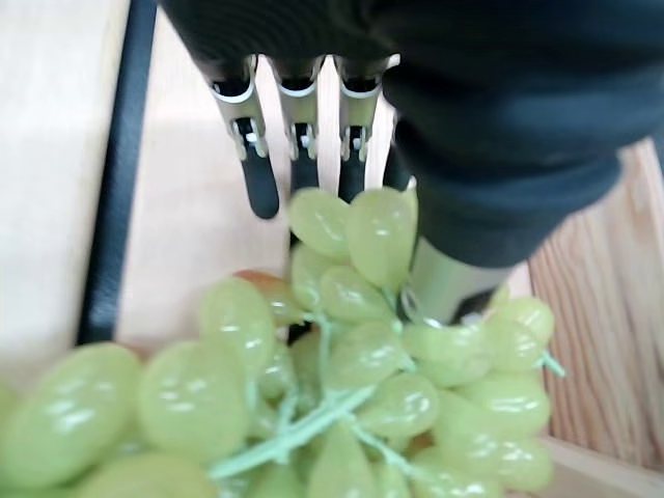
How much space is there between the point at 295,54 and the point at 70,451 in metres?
0.119

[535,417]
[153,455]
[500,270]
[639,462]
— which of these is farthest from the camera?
[639,462]

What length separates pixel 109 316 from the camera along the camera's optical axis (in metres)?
0.139

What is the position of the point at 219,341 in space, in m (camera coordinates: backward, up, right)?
(-0.106, -0.024, -0.039)

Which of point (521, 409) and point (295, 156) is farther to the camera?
point (295, 156)

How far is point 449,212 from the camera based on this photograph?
0.060m

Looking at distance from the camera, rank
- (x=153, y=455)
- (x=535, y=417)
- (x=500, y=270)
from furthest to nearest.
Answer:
1. (x=535, y=417)
2. (x=153, y=455)
3. (x=500, y=270)

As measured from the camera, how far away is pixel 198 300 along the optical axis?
148mm

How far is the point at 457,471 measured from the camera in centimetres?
10.1

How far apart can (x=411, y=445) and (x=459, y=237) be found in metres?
0.076

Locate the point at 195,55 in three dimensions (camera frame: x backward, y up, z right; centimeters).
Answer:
(-8.5, 5.6, -3.8)

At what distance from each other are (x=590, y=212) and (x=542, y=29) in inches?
7.33

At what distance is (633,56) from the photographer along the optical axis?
0.114 ft

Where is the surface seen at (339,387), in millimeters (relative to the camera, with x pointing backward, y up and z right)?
(-104, -39, 0)

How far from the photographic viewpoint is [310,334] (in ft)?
0.409

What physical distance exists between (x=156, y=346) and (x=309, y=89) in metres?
0.124

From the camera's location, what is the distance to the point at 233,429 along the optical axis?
96 millimetres

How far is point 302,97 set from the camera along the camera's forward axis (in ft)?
0.408

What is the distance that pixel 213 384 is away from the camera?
9.4 cm

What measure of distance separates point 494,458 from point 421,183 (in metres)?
0.094

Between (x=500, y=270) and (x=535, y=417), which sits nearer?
(x=500, y=270)

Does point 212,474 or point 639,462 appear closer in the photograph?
point 212,474

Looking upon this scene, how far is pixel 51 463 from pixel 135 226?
0.096 m
